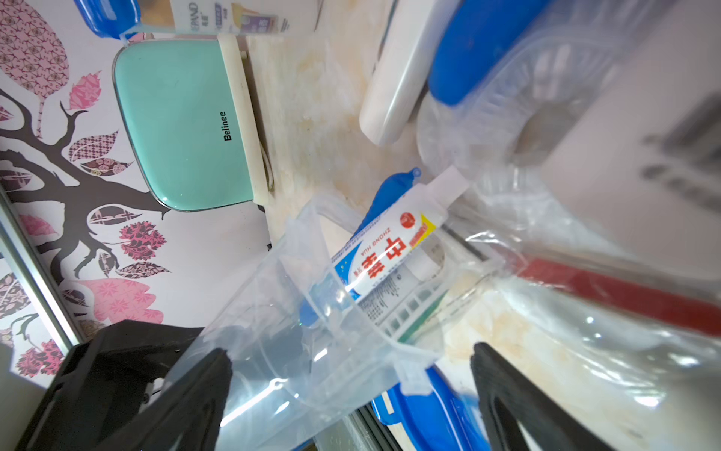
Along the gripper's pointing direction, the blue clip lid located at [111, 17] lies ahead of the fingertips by 11.1cm.
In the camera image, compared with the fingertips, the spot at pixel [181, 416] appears lower.
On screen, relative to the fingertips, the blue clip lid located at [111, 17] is higher.
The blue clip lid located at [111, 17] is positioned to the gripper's left.
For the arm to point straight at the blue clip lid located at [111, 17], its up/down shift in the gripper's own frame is 11.8cm up.
